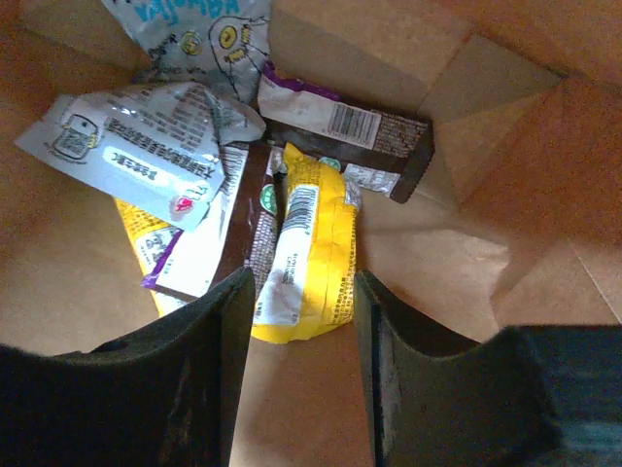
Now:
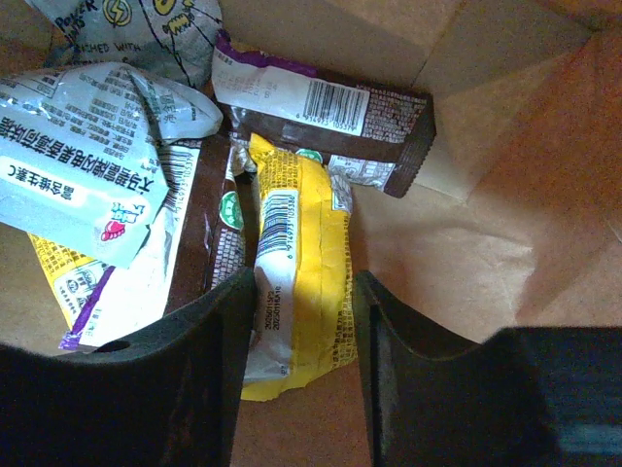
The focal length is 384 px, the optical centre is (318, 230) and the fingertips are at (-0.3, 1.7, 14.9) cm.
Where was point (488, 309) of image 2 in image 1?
[468, 293]
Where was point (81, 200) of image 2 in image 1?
[161, 181]
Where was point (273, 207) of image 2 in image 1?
[298, 197]
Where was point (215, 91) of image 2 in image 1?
[259, 108]
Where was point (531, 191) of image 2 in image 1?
[510, 202]
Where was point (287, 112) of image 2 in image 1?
[314, 127]
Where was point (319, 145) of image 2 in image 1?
[338, 155]
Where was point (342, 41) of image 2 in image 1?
[360, 74]
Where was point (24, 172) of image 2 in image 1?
[123, 158]
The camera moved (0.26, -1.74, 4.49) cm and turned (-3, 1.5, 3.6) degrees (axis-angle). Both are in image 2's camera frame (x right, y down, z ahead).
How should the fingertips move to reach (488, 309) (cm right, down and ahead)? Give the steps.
Same point in image 1: (468, 293)
Lens distortion: small
With the camera's turn undone = (468, 293) rotated by (3, -1.5, -3.6) degrees = (459, 263)
Parallax in y = 263 - 309 = -46 px
Pixels from centre = 263 - 230 = 33 px
Depth = (focal length * move down - pixels from centre * move ahead) / parallax = (384 * (-1.74) - 33 * 4.49) / (-46) = (-668.16 - 148.17) / (-46) = -816.33 / (-46) = 17.7 cm
Right of the camera = (x - centre x) * depth / focal length = (488 - 318) * 17.7 / 384 = 7.8 cm
Down from the camera = (y - centre y) * depth / focal length = (309 - 230) * 17.7 / 384 = 3.6 cm
Offset = (right, down, depth) - fingertips = (7.8, 3.6, 17.7) - (-0.3, 1.7, 14.9) = (8.1, 1.9, 2.8) cm
Is that point where the fingertips would close? no
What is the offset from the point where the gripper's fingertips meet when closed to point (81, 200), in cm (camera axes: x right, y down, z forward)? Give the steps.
Same point in image 1: (161, 181)
Lens distortion: small
With the camera's turn undone = (161, 181) rotated by (3, -1.5, -3.6) degrees = (144, 170)
Parallax in x = 144 - 81 = 63 px
Pixels from centre = 144 - 318 = -174 px
Depth = (focal length * move right - pixels from centre * move ahead) / parallax = (384 * 0.26 - (-174) * 4.49) / 63 = (99.84 - (-781.26)) / 63 = 881.1 / 63 = 14.0 cm
Right of the camera ~ -8.8 cm
Down from the camera ~ -1.1 cm
Offset = (right, down, depth) - fingertips = (-8.8, -1.1, 14.0) - (-0.3, 1.7, 14.9) = (-8.5, -2.8, -0.9) cm
Is that point where the fingertips would close? no
